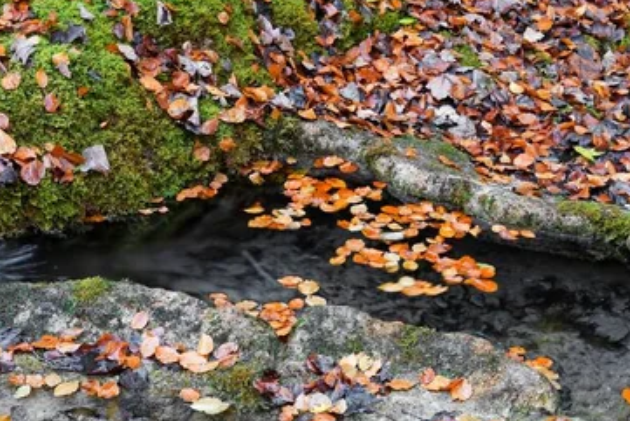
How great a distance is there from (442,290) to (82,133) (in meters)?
2.37

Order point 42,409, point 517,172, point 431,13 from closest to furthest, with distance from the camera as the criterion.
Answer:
point 42,409 → point 517,172 → point 431,13

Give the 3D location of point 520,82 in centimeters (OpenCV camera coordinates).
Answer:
(158, -97, 780)

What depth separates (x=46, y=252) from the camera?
231 inches

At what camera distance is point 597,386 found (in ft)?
16.6

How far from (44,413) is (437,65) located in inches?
174

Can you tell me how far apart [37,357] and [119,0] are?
2.77m

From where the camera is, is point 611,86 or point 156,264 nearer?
point 156,264

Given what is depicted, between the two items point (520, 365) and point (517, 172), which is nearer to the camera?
point (520, 365)

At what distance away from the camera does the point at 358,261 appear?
19.6 ft

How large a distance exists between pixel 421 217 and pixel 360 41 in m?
2.05

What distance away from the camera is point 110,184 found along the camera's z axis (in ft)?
20.2

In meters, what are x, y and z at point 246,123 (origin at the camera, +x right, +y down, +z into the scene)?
(-0.46, -0.59, 6.75)

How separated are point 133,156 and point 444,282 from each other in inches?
82.5

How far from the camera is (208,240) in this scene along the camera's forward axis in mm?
6163

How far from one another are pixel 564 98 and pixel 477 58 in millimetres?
733

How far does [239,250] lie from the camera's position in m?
6.06

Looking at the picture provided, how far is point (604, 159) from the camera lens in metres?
7.19

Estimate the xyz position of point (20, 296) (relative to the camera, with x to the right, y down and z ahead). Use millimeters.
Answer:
(-1565, 452, 5197)

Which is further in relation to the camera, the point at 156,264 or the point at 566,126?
the point at 566,126

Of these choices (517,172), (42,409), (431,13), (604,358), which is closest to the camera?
(42,409)

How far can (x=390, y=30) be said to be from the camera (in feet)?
26.4

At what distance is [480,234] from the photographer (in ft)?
20.8
